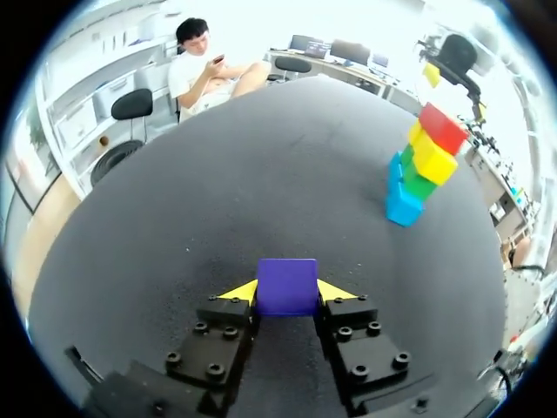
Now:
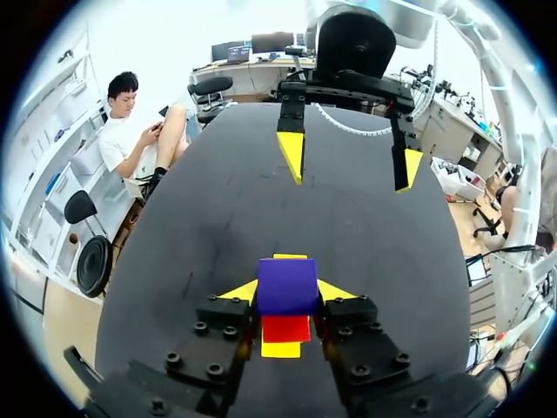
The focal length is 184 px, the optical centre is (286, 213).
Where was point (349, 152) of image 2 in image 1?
hidden
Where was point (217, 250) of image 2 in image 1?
[331, 133]
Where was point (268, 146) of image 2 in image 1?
[363, 106]
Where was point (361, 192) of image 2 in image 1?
hidden
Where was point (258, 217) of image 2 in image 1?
[365, 132]
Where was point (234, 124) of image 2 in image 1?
[331, 86]
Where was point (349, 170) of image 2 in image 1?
hidden
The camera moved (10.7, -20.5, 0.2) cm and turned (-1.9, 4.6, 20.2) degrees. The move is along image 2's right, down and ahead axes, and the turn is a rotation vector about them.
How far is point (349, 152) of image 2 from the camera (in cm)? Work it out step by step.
Same point in image 1: hidden, so can't triangulate
Depth by eye: about 40.3 cm
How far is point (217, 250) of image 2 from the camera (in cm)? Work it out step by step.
Same point in image 1: (331, 133)
Lens distortion: too large to triangulate
Depth by eye: about 26.2 cm
